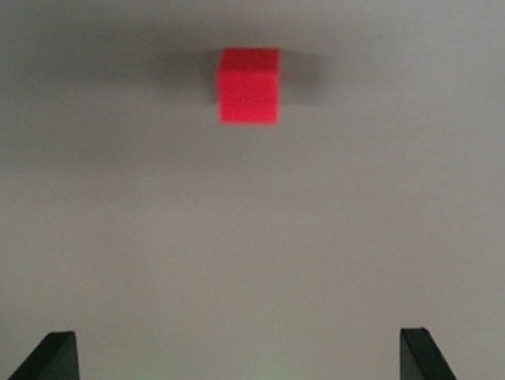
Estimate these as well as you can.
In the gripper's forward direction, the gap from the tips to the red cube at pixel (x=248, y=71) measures 6.3 in.
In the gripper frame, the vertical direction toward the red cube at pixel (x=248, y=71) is up.
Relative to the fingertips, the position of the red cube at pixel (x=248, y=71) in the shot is higher.
